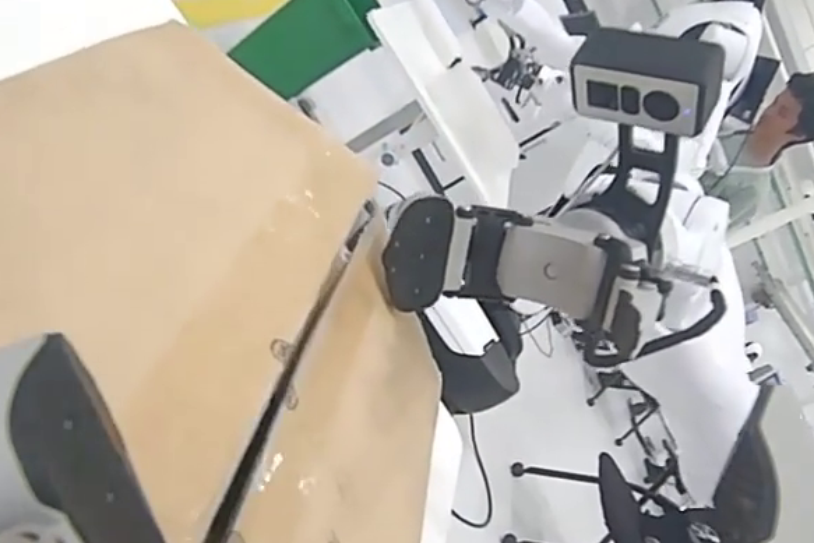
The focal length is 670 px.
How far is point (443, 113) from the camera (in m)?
1.57
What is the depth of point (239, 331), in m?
0.24
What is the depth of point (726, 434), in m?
0.53
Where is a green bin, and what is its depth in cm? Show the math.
Location: (314, 31)
Edges: (285, 3), (341, 64)
Span in the image = √((341 - 285)² + (64 - 3)²) = 83 px
Actual span ≈ 22.7 cm
Depth = focal length × actual span / span in the image = 670 × 22.7 / 83 = 183.2 cm
